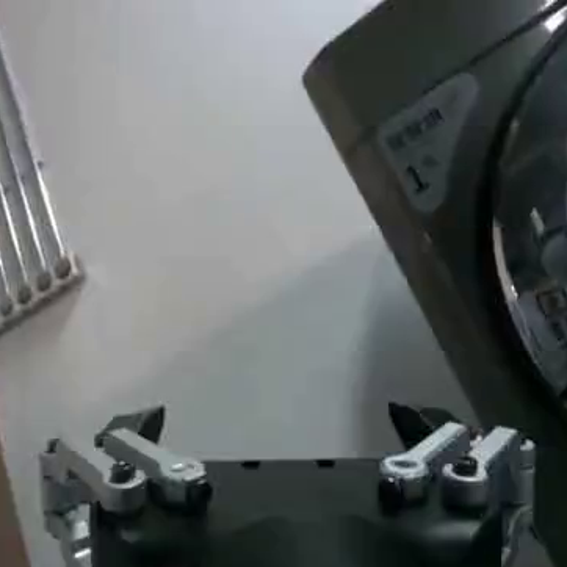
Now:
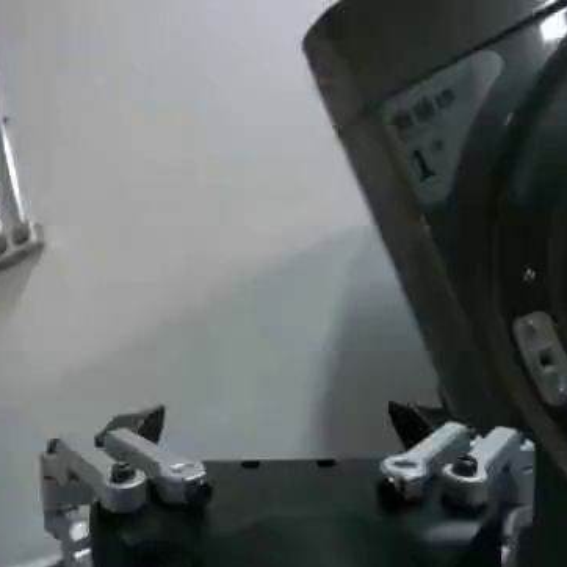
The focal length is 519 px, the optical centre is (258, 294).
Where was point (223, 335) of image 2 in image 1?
[258, 347]
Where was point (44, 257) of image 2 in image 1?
[86, 288]
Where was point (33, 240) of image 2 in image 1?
[74, 273]
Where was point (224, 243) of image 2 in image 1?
[252, 260]
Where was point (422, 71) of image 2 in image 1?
[409, 96]
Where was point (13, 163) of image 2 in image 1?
[50, 204]
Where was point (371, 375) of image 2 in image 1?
[404, 373]
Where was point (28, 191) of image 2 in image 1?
[66, 227]
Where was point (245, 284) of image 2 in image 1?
[275, 297]
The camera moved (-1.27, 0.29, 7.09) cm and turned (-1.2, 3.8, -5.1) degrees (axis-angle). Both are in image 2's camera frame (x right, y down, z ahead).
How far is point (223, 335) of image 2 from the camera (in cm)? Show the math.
Match in image 1: (258, 347)
Lens distortion: small
With the camera's turn undone = (258, 347) rotated by (1.2, -3.8, 5.1) degrees = (219, 334)
Shift in x = 219 - 223 = -4 px, too small to triangulate
Estimated depth: about 137.7 cm
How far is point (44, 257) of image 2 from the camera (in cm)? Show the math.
Match in image 1: (86, 288)
Lens distortion: small
With the camera's turn undone = (86, 288) rotated by (1.2, -3.8, 5.1) degrees = (49, 260)
Shift in x = 49 - 44 = 5 px, too small to triangulate
Estimated depth: about 160.6 cm
